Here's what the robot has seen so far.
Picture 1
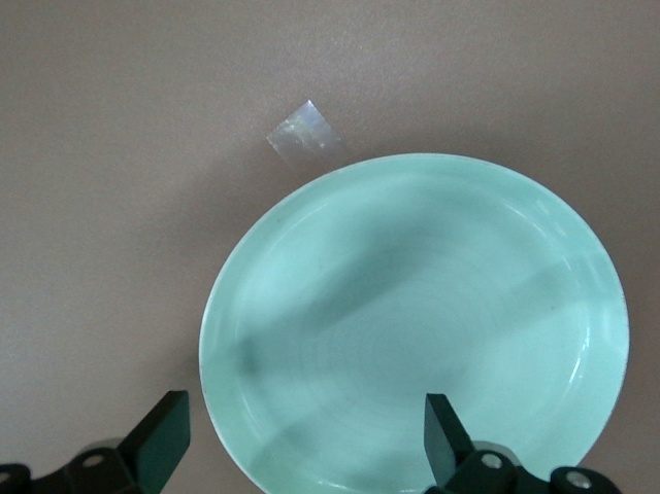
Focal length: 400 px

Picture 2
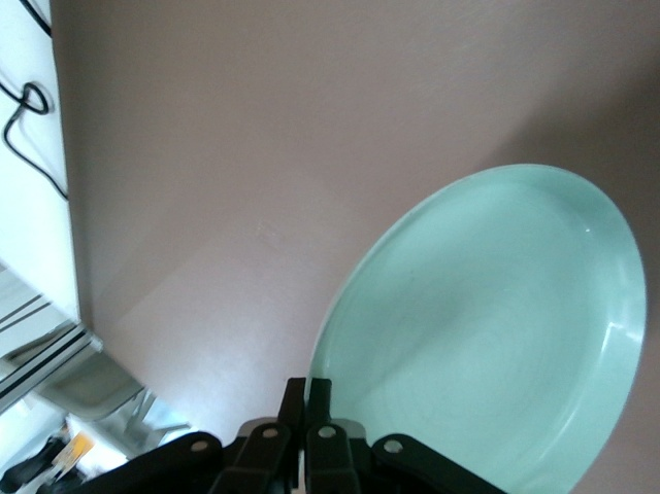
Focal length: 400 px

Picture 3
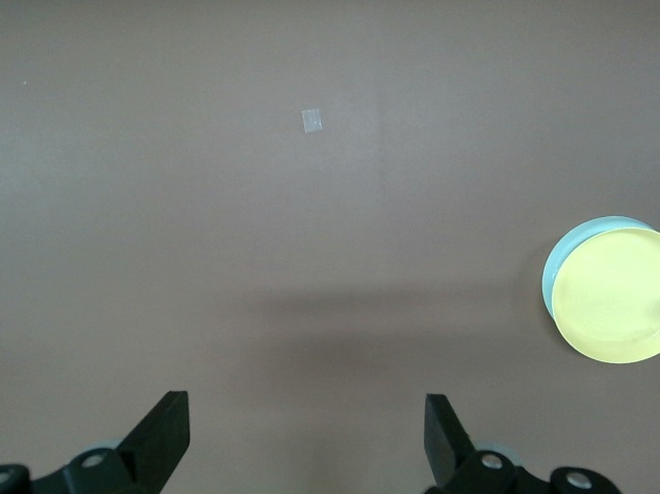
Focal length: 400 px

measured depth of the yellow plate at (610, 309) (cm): 55.1
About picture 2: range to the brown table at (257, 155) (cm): 33.1
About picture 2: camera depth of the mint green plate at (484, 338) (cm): 19.2
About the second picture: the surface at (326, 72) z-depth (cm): 26.4
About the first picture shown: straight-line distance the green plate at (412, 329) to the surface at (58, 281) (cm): 16.2
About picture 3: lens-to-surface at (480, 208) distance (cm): 55.2
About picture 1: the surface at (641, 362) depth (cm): 18.9
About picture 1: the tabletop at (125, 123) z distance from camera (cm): 16.2
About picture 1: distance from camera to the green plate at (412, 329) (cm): 18.1
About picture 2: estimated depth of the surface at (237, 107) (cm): 31.2
